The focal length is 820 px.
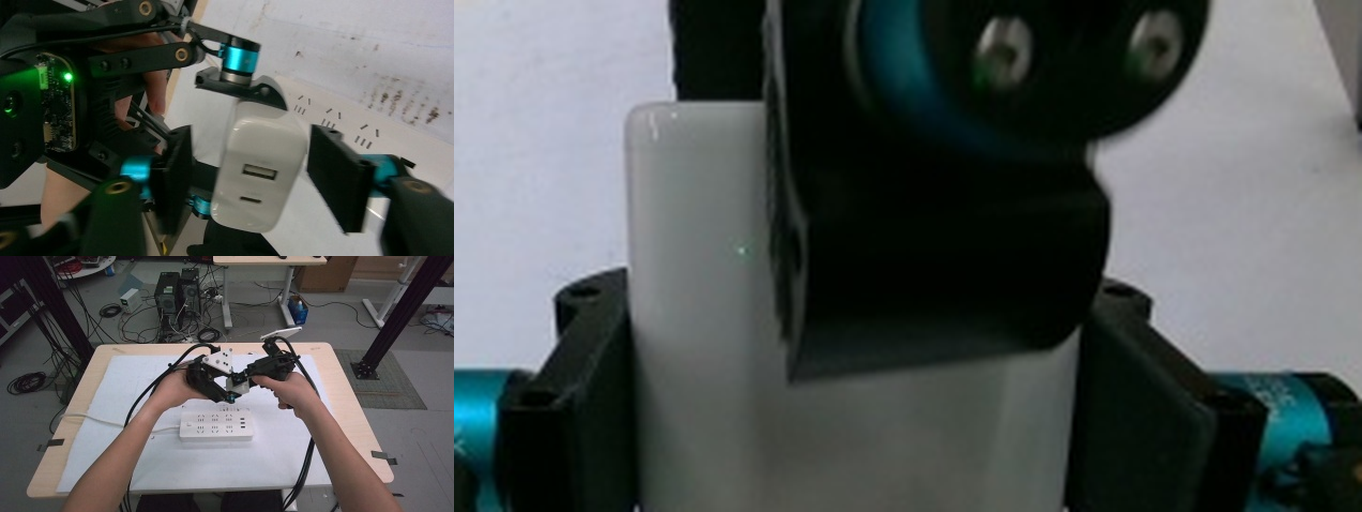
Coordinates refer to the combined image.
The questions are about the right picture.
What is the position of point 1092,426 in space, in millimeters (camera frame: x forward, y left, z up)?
(93, -20, -19)

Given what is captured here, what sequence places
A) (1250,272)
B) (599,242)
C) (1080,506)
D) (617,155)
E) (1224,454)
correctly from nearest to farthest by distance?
1. (1224,454)
2. (1080,506)
3. (1250,272)
4. (599,242)
5. (617,155)

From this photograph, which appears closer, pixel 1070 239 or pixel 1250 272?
pixel 1070 239

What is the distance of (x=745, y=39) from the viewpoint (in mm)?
113

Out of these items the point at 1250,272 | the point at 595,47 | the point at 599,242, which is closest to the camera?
the point at 1250,272

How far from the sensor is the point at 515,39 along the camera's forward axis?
1.378ft

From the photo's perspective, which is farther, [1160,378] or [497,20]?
[497,20]

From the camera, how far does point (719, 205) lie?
84 mm

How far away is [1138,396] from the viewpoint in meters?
0.08

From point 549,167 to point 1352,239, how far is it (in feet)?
1.10

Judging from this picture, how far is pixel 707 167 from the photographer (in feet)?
0.27

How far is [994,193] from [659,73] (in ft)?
1.17

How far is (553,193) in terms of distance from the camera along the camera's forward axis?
0.37 meters

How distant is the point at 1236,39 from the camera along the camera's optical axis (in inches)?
14.88

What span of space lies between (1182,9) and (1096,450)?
0.154 ft

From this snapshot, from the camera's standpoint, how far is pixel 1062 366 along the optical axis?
9.3cm

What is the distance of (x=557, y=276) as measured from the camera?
34.4 centimetres

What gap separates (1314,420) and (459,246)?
37.0 centimetres

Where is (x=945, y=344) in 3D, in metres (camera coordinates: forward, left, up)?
(0.085, -0.004, -0.009)

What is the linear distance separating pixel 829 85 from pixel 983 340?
30 mm

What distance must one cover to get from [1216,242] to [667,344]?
0.927 ft

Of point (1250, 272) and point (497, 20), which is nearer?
point (1250, 272)

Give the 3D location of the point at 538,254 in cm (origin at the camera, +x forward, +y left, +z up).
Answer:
(35.2, 16.7, 0.2)
